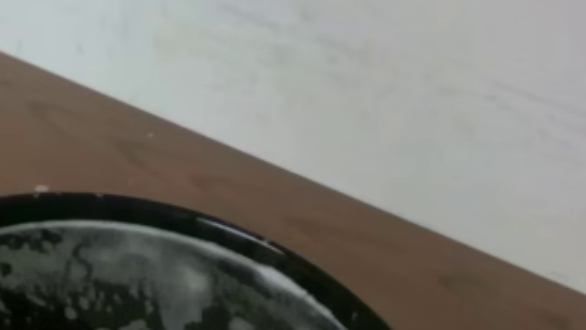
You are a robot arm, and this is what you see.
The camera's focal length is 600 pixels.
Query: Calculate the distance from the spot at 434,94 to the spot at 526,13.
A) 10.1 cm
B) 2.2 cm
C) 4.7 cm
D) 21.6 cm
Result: A) 10.1 cm
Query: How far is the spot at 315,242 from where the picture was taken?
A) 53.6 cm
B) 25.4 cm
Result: A) 53.6 cm
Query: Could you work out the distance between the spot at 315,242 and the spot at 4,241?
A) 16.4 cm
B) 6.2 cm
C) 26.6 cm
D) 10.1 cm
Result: C) 26.6 cm
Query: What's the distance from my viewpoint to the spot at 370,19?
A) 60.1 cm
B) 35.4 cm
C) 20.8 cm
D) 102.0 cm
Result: A) 60.1 cm
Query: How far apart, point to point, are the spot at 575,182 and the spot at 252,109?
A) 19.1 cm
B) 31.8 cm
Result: B) 31.8 cm
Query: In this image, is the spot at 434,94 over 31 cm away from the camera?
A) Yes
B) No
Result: A) Yes
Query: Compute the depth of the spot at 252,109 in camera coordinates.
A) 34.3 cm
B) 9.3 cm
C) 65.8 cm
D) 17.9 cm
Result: C) 65.8 cm
